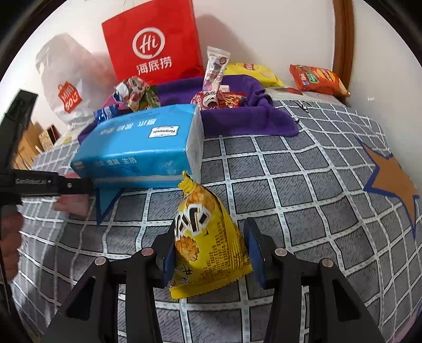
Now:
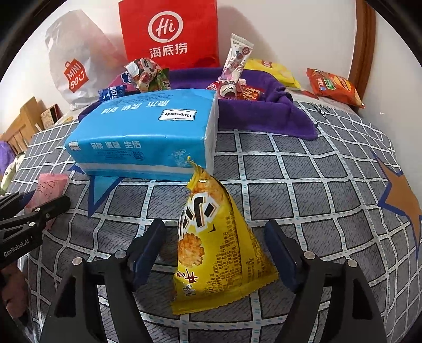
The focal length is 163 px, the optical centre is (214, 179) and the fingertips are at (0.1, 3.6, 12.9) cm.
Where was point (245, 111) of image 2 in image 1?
[227, 118]
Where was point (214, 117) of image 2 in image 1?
[196, 129]
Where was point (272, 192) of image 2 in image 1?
[254, 188]
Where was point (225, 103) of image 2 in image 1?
[208, 113]
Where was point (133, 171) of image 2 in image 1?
[132, 182]
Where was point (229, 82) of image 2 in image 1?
[210, 93]
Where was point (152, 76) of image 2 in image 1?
[141, 94]
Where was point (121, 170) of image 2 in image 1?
[122, 182]
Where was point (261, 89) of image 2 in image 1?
[243, 94]
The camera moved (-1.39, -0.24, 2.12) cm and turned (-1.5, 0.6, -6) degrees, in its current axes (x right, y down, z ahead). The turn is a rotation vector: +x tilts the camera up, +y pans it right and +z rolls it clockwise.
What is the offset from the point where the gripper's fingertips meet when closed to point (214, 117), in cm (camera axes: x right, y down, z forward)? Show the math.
Match in image 1: (196, 129)
Lens distortion: small
Without the rotation = (196, 129) rotated by (1.5, -0.6, 6) degrees = (200, 123)
Disparity in x = 200 − 214 = -14 px
Pixels from centre = 200 − 214 = -14 px
Depth = (focal length × move right − pixels from centre × move ahead) ÷ disparity = (163 × (-1.39) − (-14) × 2.12) ÷ (-14) = (-226.57 − (-29.68)) ÷ (-14) = -196.89 ÷ (-14) = 14.1 cm
Right of the camera ≈ 0.0 cm
Down from the camera ≈ -5.6 cm
From the fingertips = (right, down, depth) − fingertips = (0.0, -5.6, 14.1) − (0.1, 3.6, 12.9) = (-0.1, -9.2, 1.2) cm
Between the fingers? no
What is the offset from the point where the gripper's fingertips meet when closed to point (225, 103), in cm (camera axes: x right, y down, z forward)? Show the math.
Match in image 1: (208, 113)
Lens distortion: too large to triangulate
Depth by eye ≈ 16.9 cm
Right of the camera ≈ 1.3 cm
Down from the camera ≈ -8.5 cm
From the fingertips = (right, down, depth) − fingertips = (1.3, -8.5, 16.9) − (0.1, 3.6, 12.9) = (1.2, -12.1, 4.0) cm
Between the fingers? no
